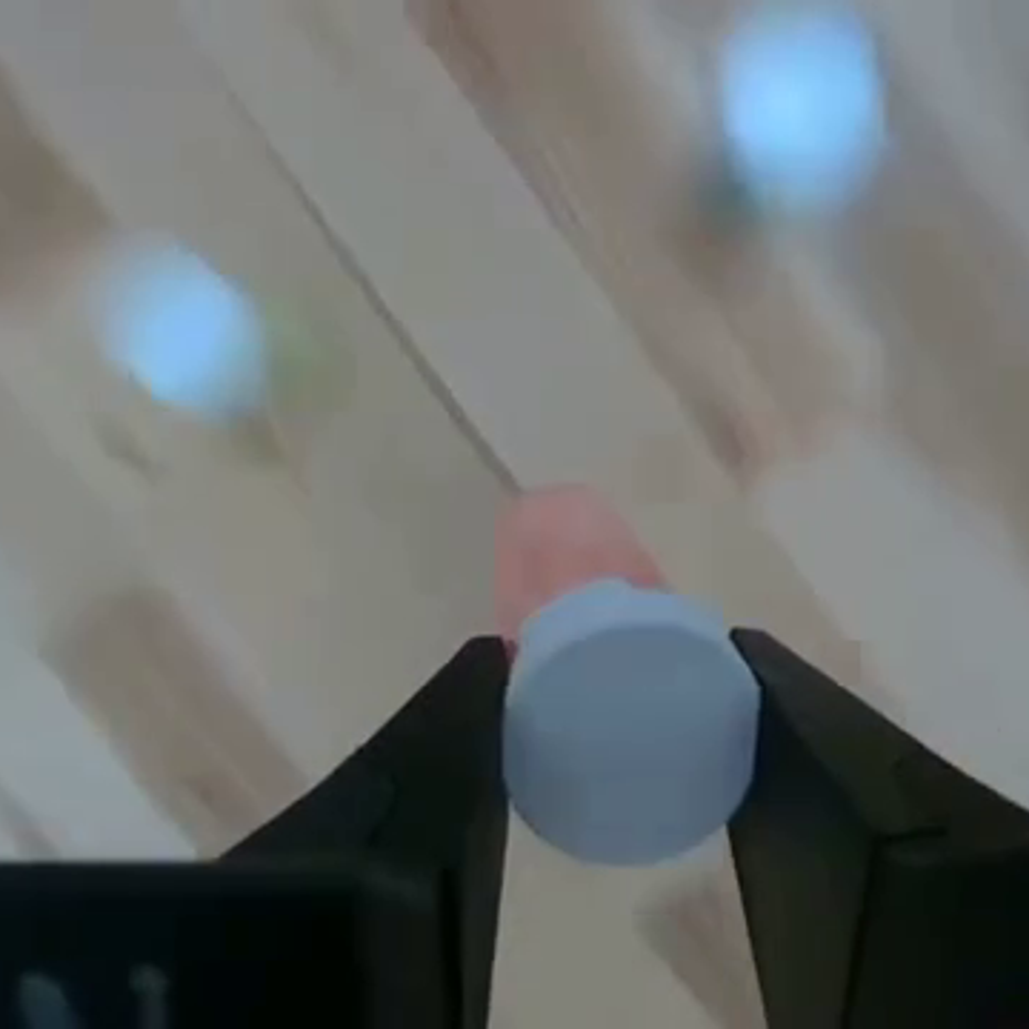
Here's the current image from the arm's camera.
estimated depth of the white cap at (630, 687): 87mm.
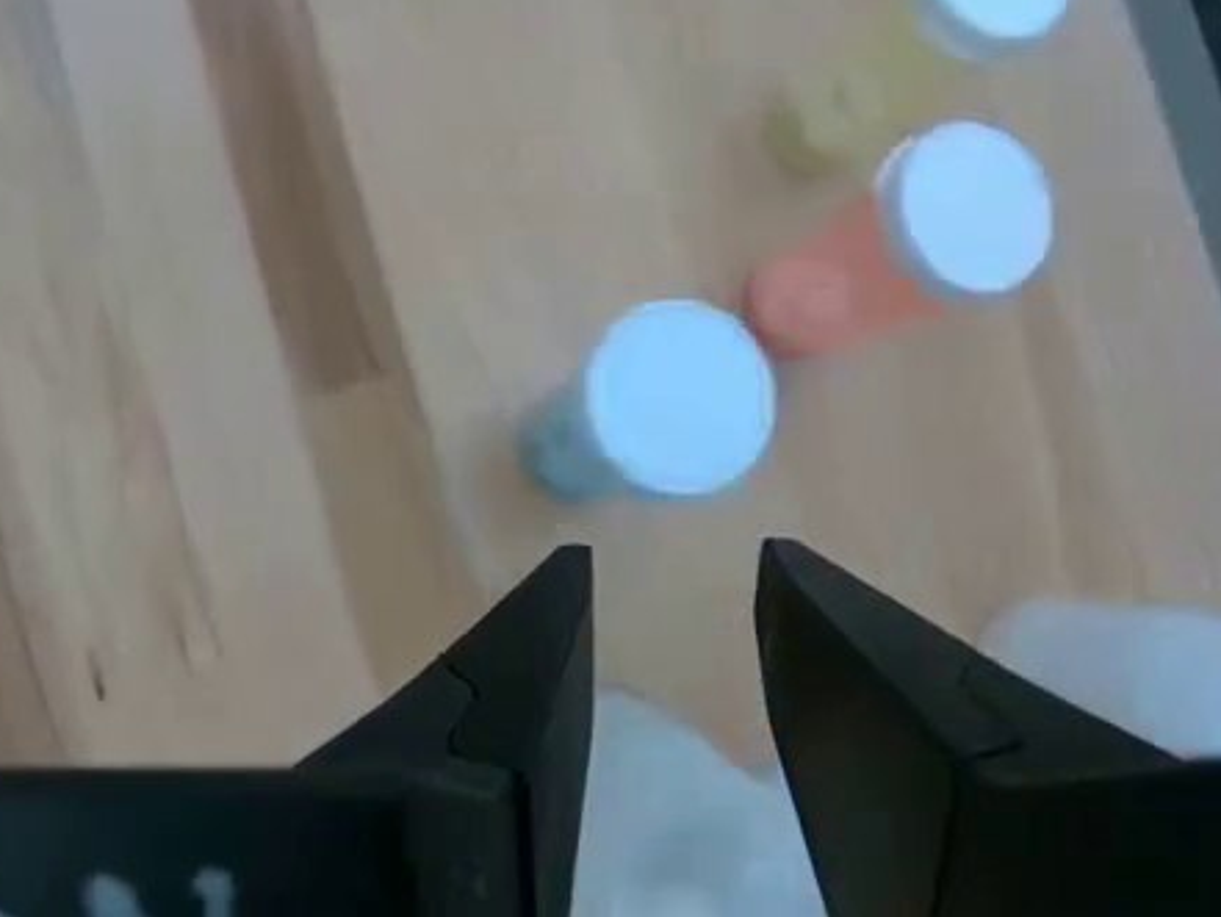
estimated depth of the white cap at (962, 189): 130mm.
